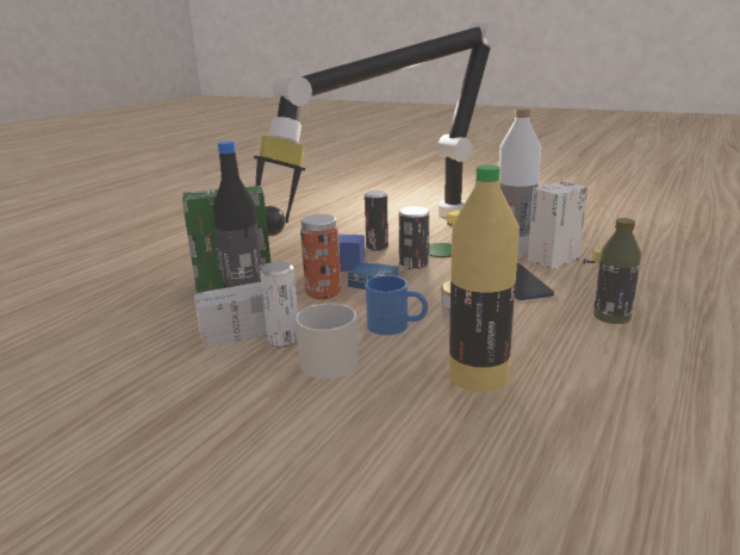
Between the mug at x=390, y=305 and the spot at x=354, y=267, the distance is 12 inches.
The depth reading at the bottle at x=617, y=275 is 38 inches.
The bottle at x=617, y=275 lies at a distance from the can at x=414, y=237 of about 16 inches.
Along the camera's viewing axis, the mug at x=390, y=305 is 38 inches out.
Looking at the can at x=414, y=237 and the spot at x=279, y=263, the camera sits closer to the spot at x=279, y=263.
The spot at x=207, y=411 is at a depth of 32 inches.
